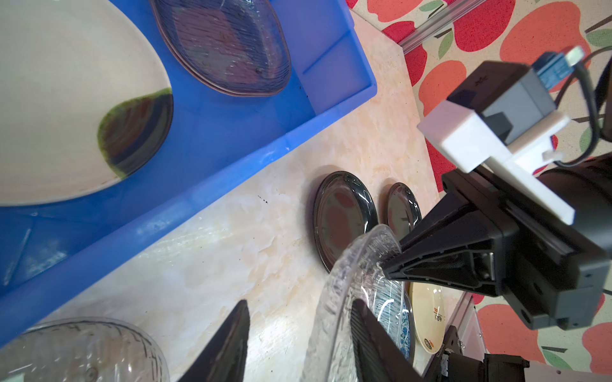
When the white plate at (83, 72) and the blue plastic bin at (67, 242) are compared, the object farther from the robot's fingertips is the white plate.
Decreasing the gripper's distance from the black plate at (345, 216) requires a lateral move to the right.
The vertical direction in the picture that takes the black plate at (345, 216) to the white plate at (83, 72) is up.
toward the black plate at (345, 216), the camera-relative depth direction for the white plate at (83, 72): farther
